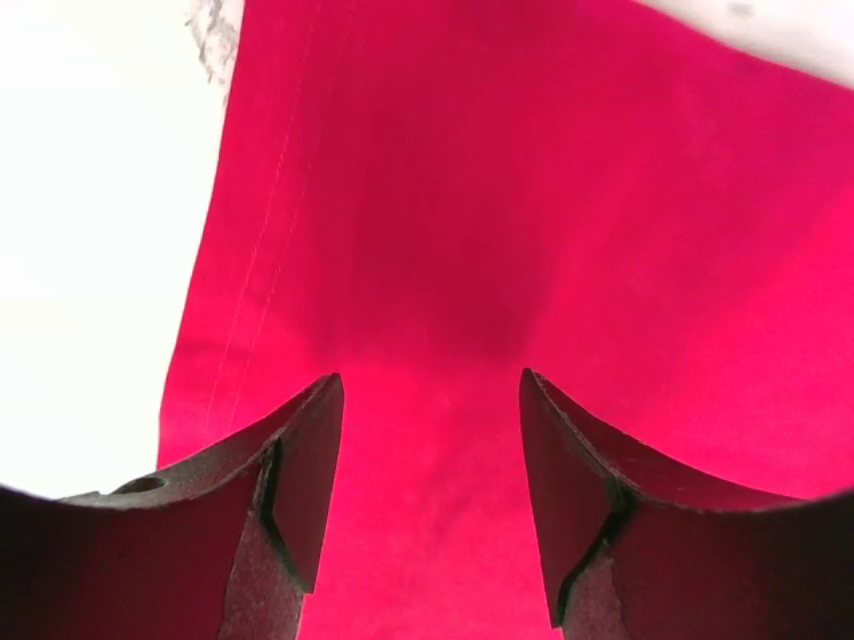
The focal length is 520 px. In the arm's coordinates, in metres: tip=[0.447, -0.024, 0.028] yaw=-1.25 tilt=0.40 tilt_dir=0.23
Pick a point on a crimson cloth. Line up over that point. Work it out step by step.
Crimson cloth: pixel (470, 192)
Spot straight below the gripper: (427, 364)
Gap right in the image ≈ 0.012 m
Gap up in the image ≈ 0.053 m
Image right, in the arm's axes = (cos(yaw), sin(yaw)) = (cos(-1.25), sin(-1.25)) = (0.315, -0.949)
Image up, in the arm's axes = (-sin(yaw), cos(yaw)) = (0.949, 0.315)
Move = gap right × image right + gap up × image up = 0.012 × (0.315, -0.949) + 0.053 × (0.949, 0.315) = (0.054, 0.005) m
New position = tip + move = (0.447, -0.024) + (0.054, 0.005) = (0.501, -0.019) m
Length of the move = √(0.054² + 0.005²) = 0.054 m
Lined up before the move (within 0.02 m)? 0.054 ≥ 0.02, so no
